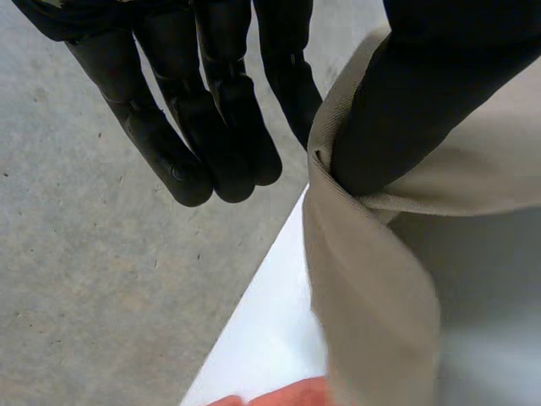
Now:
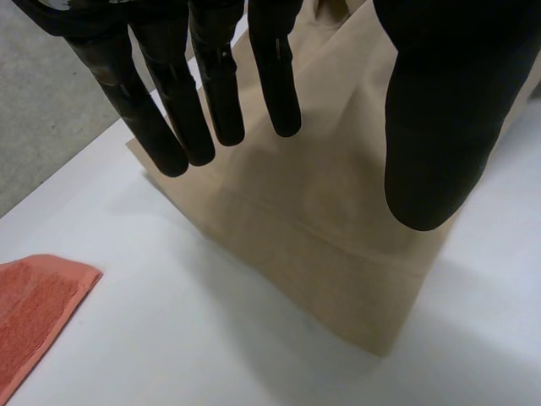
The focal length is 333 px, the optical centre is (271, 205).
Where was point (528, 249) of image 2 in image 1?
out of view
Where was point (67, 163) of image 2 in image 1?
[259, 273]
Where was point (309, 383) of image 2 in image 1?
out of view
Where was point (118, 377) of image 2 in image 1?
out of view
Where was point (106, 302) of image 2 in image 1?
out of view
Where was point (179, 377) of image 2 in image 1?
out of view
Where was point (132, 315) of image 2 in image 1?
out of view
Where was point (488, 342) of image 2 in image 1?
out of view
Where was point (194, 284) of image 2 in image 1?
out of view
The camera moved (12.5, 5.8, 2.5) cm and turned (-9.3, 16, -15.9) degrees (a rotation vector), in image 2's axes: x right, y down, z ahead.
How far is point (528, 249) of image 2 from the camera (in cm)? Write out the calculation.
Same point in image 1: out of view, so can't triangulate
Estimated depth ~ 12.5 cm
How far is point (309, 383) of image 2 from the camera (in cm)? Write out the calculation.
Same point in image 1: out of view, so can't triangulate
Estimated depth ~ 12.7 cm
